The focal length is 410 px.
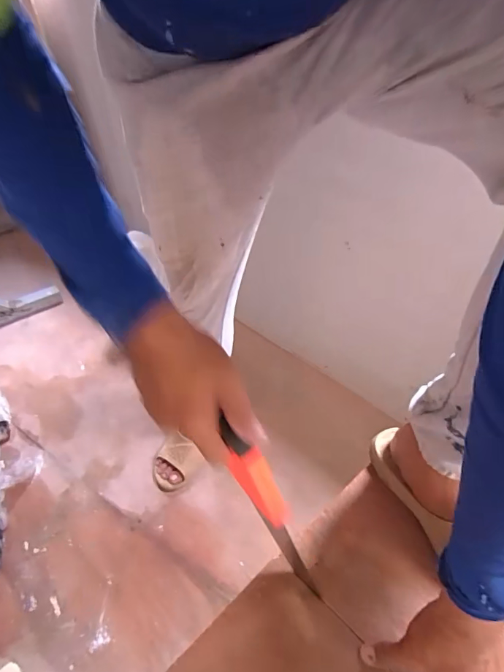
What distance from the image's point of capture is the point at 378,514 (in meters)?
0.51

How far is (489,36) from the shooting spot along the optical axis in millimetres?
254

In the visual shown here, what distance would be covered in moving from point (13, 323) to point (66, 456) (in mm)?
694

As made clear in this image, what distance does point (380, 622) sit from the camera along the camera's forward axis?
417 millimetres

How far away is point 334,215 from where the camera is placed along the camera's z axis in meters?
0.86

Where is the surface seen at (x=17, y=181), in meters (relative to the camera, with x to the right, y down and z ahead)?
(-0.173, -0.110, 0.309)

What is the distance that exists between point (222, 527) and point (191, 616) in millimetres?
196

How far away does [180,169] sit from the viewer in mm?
527

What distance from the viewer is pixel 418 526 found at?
1.621 ft

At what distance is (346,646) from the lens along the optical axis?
400 millimetres

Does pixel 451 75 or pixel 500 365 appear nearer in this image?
pixel 500 365

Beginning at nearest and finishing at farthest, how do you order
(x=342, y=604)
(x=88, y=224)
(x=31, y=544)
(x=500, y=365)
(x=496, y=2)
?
(x=500, y=365) < (x=496, y=2) < (x=88, y=224) < (x=342, y=604) < (x=31, y=544)

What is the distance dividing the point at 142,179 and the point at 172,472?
0.71 metres

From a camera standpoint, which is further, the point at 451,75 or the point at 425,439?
the point at 425,439

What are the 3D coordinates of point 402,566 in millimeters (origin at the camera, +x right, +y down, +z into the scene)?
(179, 278, 463)

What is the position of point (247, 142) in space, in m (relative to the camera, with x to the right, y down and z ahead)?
(-0.006, -0.203, 0.473)

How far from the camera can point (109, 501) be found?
962 mm

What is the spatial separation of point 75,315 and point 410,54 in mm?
1412

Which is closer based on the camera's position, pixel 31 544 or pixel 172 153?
pixel 172 153

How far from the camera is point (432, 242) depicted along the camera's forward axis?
76.8cm

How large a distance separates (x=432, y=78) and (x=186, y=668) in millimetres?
541

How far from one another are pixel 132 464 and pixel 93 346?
0.52 m

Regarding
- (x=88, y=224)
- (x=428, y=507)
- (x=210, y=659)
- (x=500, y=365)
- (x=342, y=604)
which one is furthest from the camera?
(x=428, y=507)
